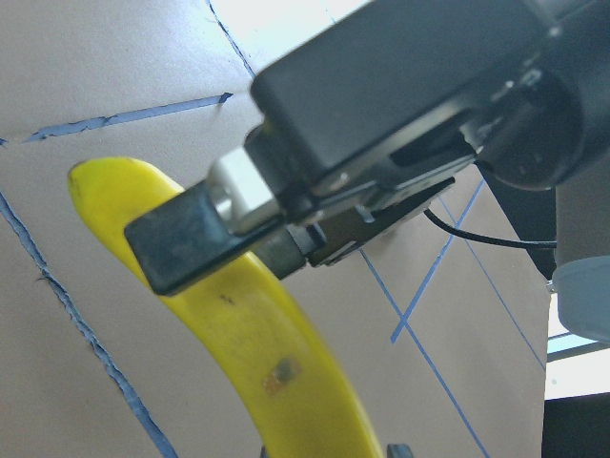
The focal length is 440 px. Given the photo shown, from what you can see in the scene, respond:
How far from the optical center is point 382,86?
0.102 meters

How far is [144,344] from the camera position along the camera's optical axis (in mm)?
358

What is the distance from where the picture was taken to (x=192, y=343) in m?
0.390

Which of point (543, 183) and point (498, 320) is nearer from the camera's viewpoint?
point (543, 183)

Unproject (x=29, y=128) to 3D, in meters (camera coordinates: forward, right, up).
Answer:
(0.363, -0.227, 0.085)

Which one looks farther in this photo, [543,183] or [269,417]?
[543,183]

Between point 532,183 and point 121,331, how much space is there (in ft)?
1.022

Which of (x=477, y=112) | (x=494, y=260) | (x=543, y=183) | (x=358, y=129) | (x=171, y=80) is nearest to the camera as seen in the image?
(x=358, y=129)

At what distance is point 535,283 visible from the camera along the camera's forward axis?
122.5 centimetres

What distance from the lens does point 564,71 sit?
125 millimetres

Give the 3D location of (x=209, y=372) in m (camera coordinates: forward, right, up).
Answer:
(0.390, -0.085, -0.124)

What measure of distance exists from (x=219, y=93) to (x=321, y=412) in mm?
502

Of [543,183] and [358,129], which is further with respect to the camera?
[543,183]

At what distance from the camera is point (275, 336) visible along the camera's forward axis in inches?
5.33

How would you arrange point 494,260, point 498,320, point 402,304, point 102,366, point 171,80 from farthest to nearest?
point 494,260 → point 498,320 → point 402,304 → point 171,80 → point 102,366

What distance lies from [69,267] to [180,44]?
0.332 metres

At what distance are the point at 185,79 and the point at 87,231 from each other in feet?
0.808

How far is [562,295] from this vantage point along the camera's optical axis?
278mm

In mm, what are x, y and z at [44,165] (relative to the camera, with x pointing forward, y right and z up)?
(359, -212, 54)

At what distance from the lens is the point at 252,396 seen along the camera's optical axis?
0.133 m

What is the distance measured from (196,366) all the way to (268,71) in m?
0.334

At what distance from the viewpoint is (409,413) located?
0.575m

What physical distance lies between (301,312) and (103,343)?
0.255 meters
